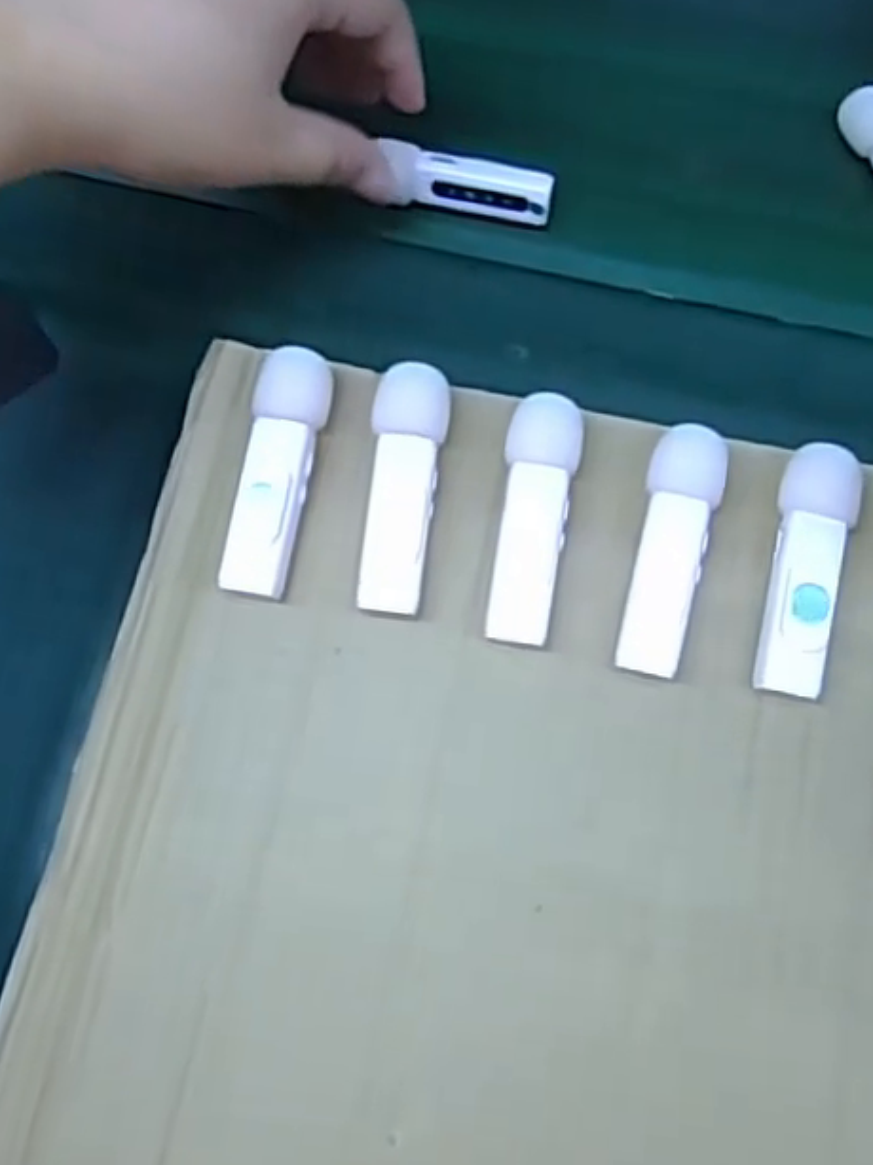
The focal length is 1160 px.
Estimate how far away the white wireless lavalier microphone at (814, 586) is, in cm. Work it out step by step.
Edge pixels: (833, 443), (782, 695)
Real size parallel to the image plane ≈ 6.5 cm
Apparent size = √((833 − 782)² + (695 − 443)²) = 257 px
Depth = focal length × real size / apparent size = 1160 × 6.5 / 257 = 29.3 cm
